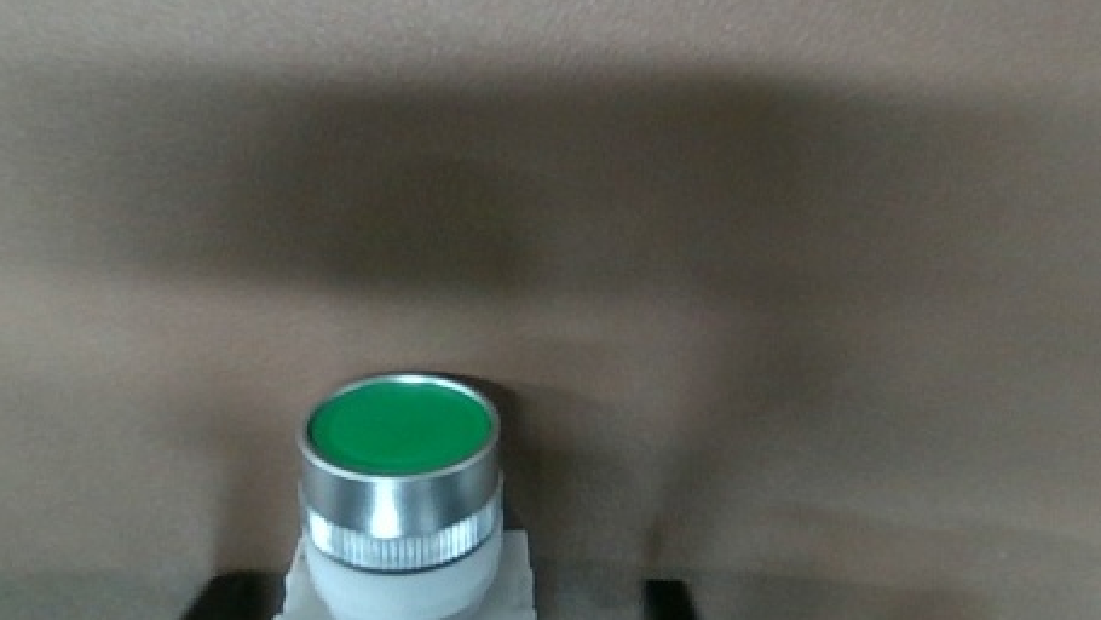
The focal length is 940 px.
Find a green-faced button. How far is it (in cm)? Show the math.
Pixel: (388, 425)
Edges: (308, 426), (492, 426)
Size in the image = 492 − 308 = 184 px
Physical size ≈ 2.6 cm
Distance = focal length × physical size ÷ size in the image = 940 × 2.6 ÷ 184 = 13.3 cm
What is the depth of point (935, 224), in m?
0.138
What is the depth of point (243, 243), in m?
0.135
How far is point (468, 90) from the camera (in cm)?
12.9
